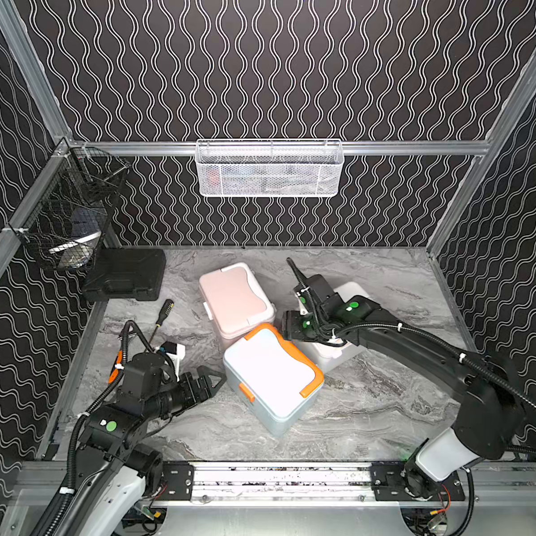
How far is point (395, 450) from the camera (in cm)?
80.7
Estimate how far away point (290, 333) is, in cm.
73.7
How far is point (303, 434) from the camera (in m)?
0.83
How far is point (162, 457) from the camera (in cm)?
70.2
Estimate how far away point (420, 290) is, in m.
1.11
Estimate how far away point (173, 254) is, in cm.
121.8
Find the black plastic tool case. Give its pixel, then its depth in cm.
(140, 272), 109.3 cm
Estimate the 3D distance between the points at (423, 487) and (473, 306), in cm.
61.2
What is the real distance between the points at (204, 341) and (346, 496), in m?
0.53
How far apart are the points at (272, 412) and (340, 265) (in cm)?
63.8
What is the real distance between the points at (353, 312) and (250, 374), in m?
0.30
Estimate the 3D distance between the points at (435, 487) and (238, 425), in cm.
43.9
